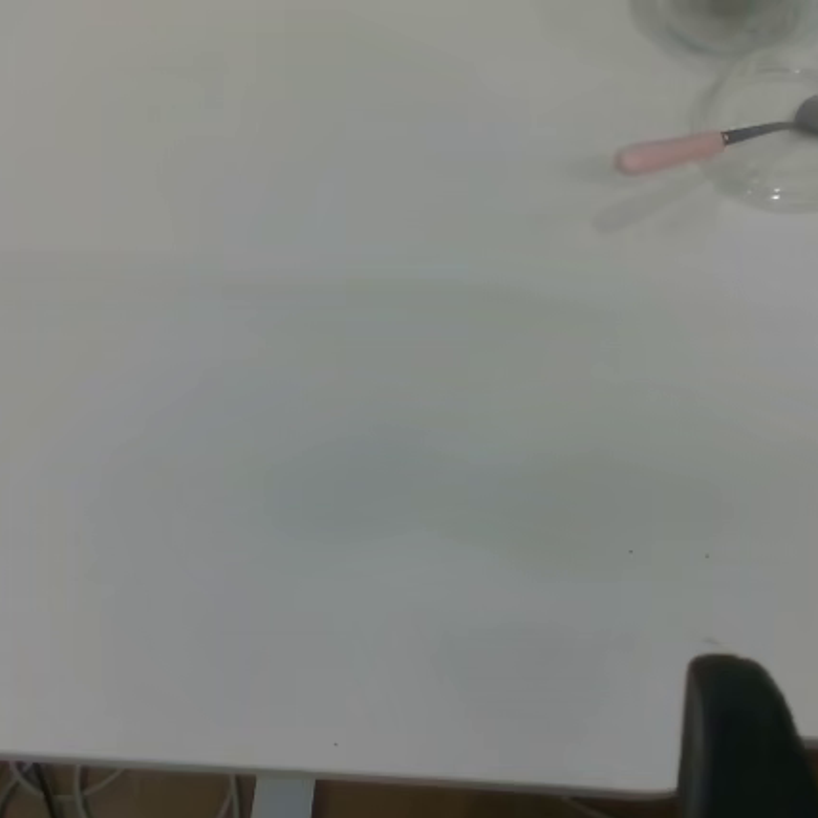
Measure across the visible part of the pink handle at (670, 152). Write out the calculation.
Actual size ≈ 5.4 cm
Opposite edges: (615, 164), (722, 142)
Size in the image = √((722 - 615)² + (164 - 142)²) = 109 px
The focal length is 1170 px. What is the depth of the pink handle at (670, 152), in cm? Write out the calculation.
Distance = focal length · actual size / size in the image = 1170 · 5.4 / 109 = 58.0 cm
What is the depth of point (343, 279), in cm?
53.9
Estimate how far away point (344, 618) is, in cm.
47.3
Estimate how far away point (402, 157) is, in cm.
56.8
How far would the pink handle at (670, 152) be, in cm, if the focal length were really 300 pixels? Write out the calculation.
Distance = focal length · actual size / size in the image = 300 · 5.4 / 109 = 14.9 cm
